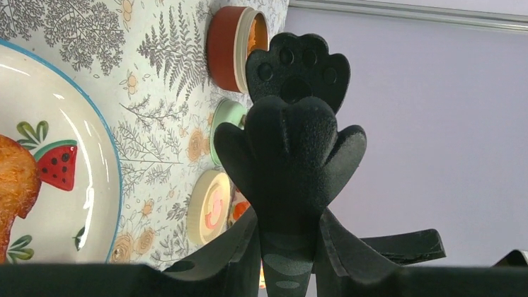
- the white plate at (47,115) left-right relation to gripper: Left
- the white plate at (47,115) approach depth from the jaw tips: 0.063 m
